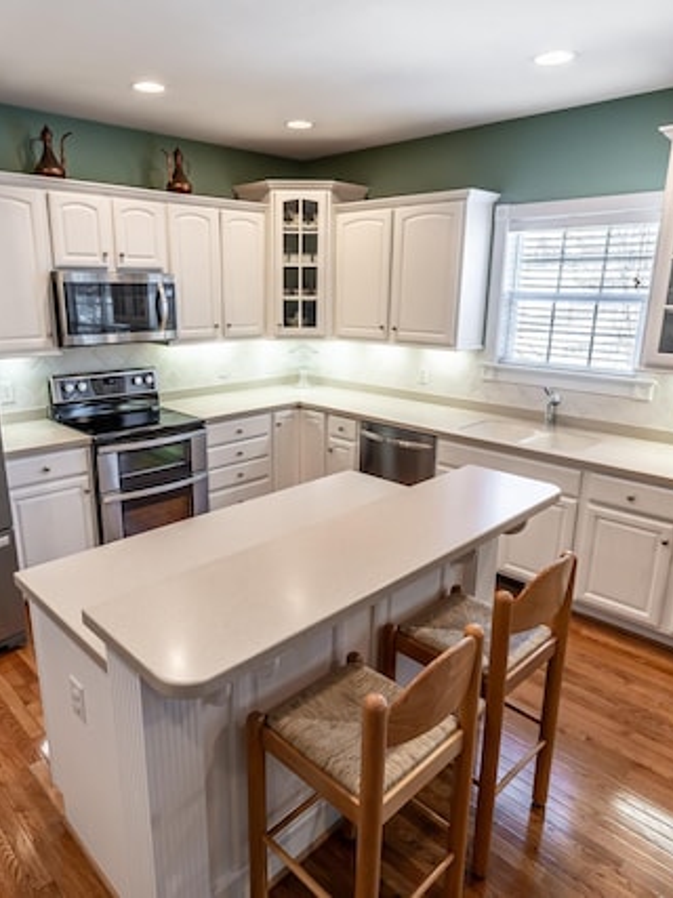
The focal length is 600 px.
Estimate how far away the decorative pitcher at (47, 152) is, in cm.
322.2
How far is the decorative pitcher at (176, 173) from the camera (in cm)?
375.2
